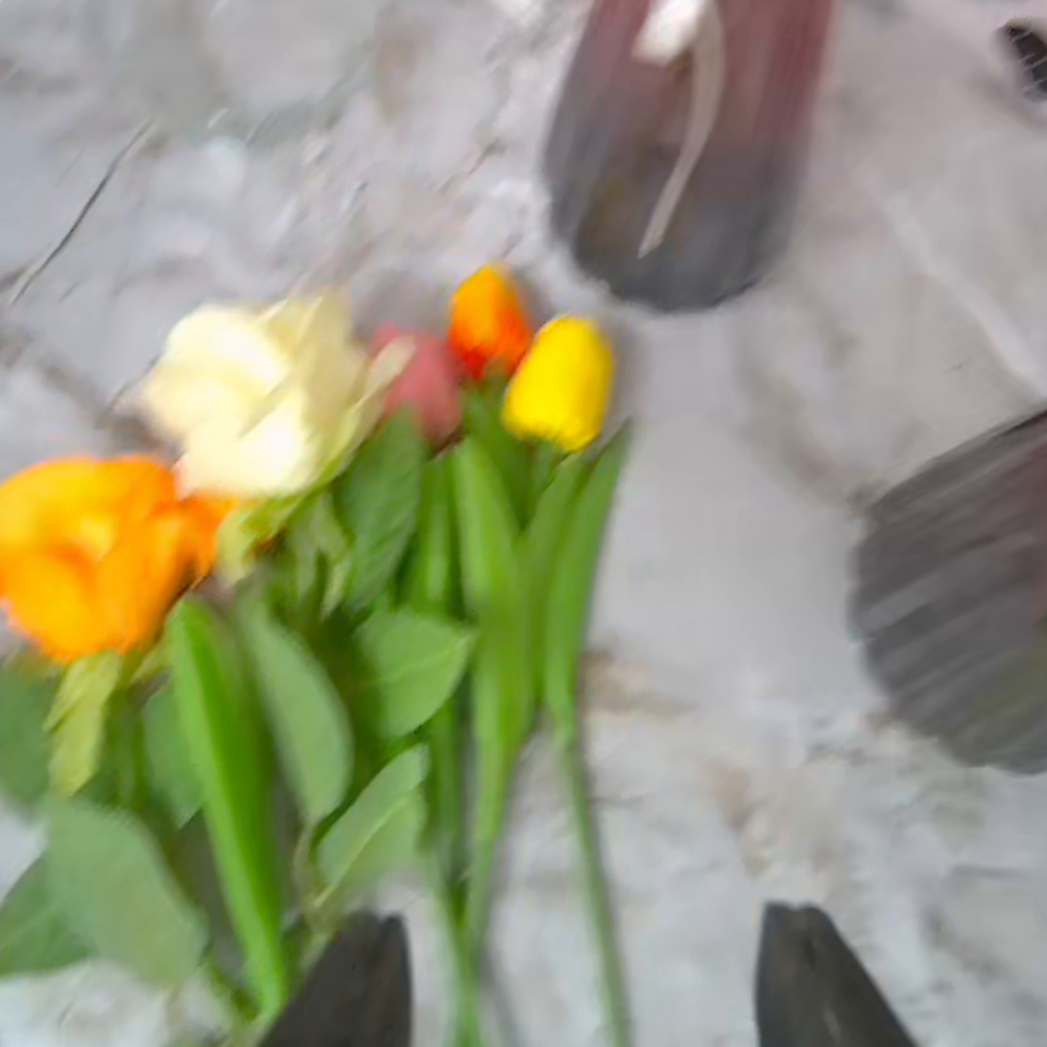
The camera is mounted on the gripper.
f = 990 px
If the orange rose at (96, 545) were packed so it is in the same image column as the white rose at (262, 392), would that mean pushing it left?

No.

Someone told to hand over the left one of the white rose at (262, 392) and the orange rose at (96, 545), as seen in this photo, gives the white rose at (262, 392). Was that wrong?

Yes.

